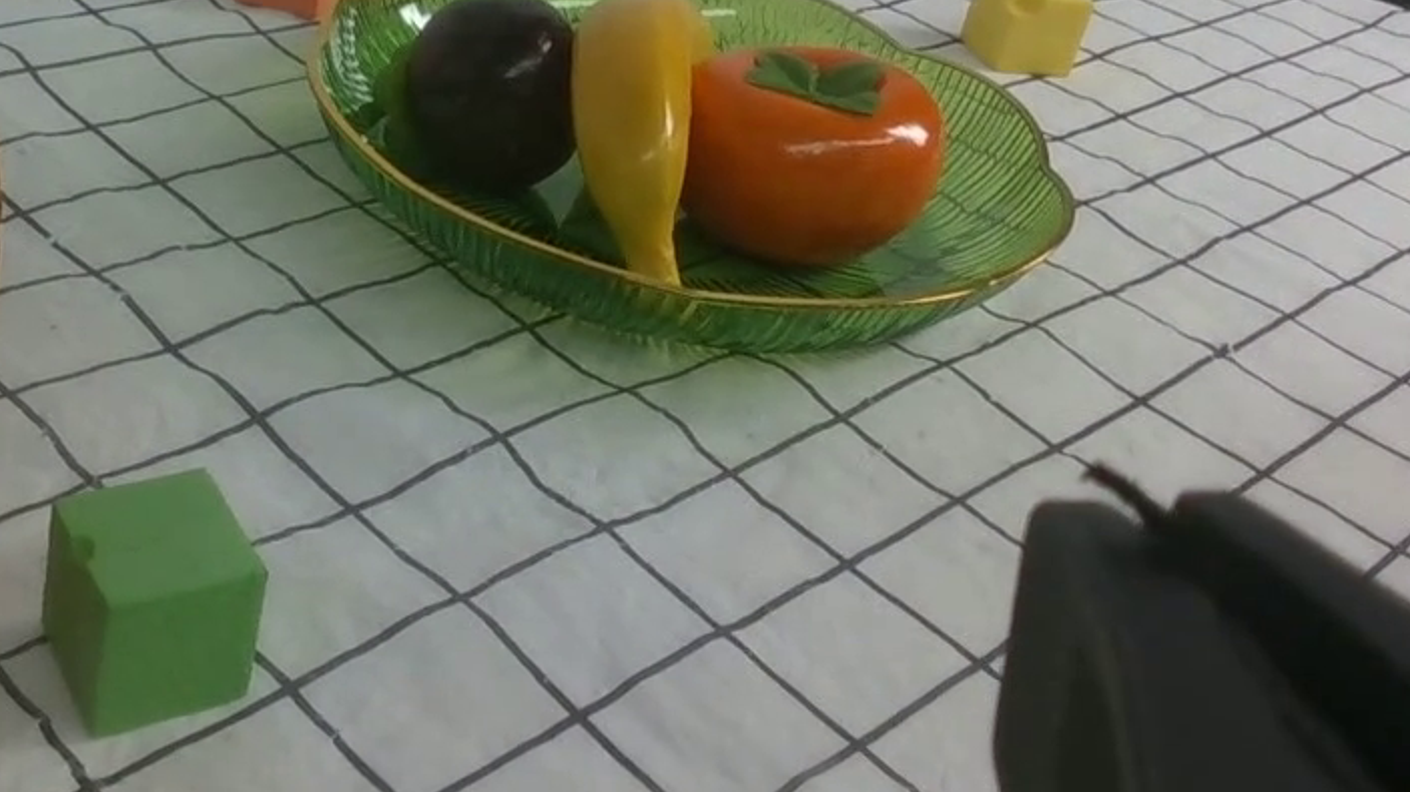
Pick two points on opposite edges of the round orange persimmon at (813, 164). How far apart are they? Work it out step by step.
Physical span ≈ 6.8 cm
Edges: (805, 265), (823, 47)
Apparent span = √((823 − 805)² + (265 − 47)²) = 219 px
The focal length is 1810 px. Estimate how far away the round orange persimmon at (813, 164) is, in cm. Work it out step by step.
Depth = focal length × physical span / apparent span = 1810 × 6.8 / 219 = 56.2 cm
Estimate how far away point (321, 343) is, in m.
0.511
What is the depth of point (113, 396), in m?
0.474
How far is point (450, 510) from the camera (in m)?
0.454
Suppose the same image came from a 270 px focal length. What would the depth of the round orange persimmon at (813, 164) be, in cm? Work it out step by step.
Depth = focal length × physical span / apparent span = 270 × 6.8 / 219 = 8.4 cm
